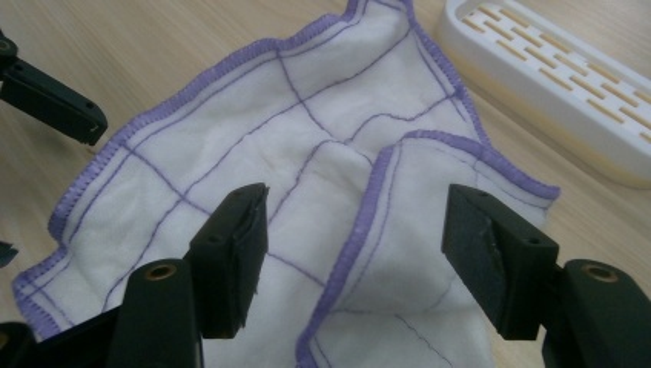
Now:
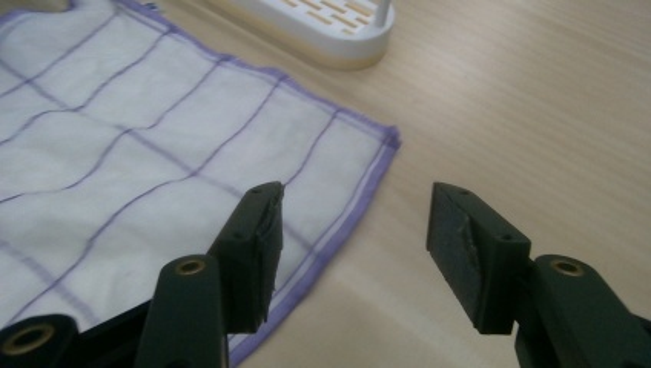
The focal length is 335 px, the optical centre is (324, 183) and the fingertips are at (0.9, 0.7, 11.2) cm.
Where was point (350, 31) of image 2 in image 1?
[649, 137]
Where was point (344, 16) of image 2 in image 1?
[637, 111]
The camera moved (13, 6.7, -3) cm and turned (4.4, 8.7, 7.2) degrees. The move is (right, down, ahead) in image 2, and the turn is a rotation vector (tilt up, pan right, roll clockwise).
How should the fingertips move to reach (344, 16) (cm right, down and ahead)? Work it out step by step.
Same point in image 1: (637, 111)
Lens distortion: small
Corrected for the turn = (637, 111) rotated by (-4.4, -8.7, -7.2) degrees = (541, 113)
Disparity in x = 541 - 344 = 197 px
Pixels from centre = 541 - 324 = 217 px
Depth = (focal length * move right - pixels from centre * move ahead) / disparity = (335 * 13 - 217 * (-3)) / 197 = (4355 - (-651)) / 197 = 5006 / 197 = 25.4 cm
Right of the camera = (x - centre x) * depth / focal length = (344 - 324) * 25.4 / 335 = 1.5 cm
Down from the camera = (y - centre y) * depth / focal length = (16 - 183) * 25.4 / 335 = -12.7 cm
Offset = (right, down, depth) - fingertips = (1.5, -12.7, 25.4) - (0.9, 0.7, 11.2) = (0.6, -13.4, 14.2) cm
Between the fingers? no
